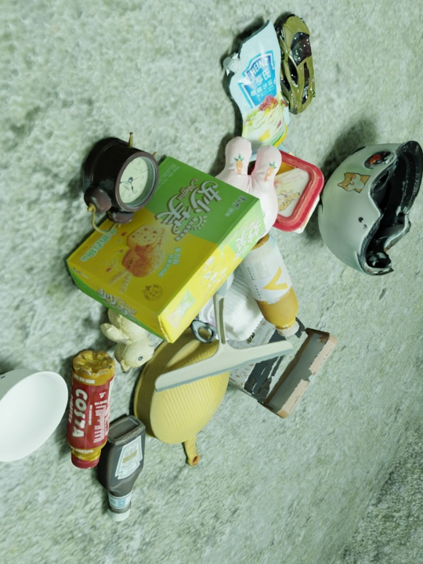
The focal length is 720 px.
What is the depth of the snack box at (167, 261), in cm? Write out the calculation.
Opposite edges: (220, 180), (113, 310)
Actual size: about 21.4 cm
Size in the image = sqrt((220 - 113)^2 + (310 - 180)^2) = 168 px
Depth = focal length * actual size / size in the image = 720 * 21.4 / 168 = 91.7 cm
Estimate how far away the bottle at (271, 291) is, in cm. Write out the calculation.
Opposite edges: (256, 244), (292, 335)
Actual size: about 16.0 cm
Size in the image = sqrt((292 - 256)^2 + (335 - 244)^2) = 98 px
Depth = focal length * actual size / size in the image = 720 * 16.0 / 98 = 117.6 cm
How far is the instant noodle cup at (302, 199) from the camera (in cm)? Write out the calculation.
Opposite edges: (298, 157), (287, 232)
Actual size: about 12.4 cm
Size in the image = sqrt((298 - 287)^2 + (232 - 157)^2) = 76 px
Depth = focal length * actual size / size in the image = 720 * 12.4 / 76 = 117.5 cm
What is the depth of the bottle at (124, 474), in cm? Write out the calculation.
Opposite edges: (137, 418), (109, 514)
Actual size: about 16.1 cm
Size in the image = sqrt((137 - 109)^2 + (514 - 418)^2) = 100 px
Depth = focal length * actual size / size in the image = 720 * 16.1 / 100 = 115.9 cm
